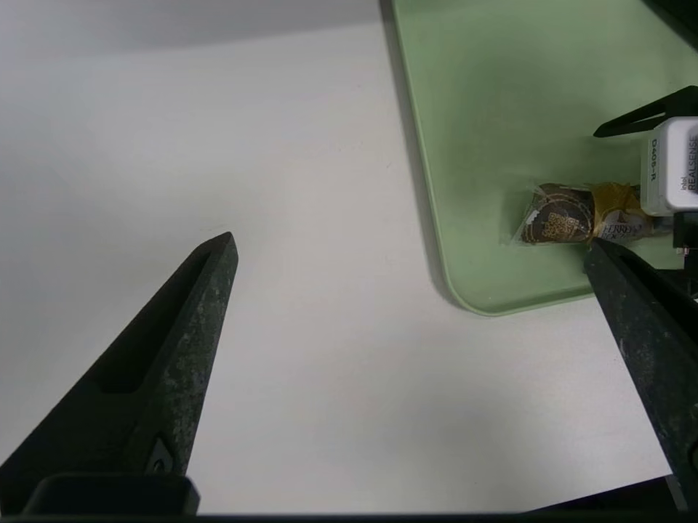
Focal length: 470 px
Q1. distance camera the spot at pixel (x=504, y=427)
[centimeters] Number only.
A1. 32.5

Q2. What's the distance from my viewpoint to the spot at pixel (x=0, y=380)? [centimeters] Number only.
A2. 30.9

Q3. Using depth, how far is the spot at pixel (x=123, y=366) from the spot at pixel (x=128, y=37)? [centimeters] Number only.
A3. 32.6

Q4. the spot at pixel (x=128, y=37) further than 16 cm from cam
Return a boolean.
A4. True

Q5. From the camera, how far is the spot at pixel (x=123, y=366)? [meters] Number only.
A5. 0.081

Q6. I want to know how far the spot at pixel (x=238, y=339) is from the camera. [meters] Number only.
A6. 0.320

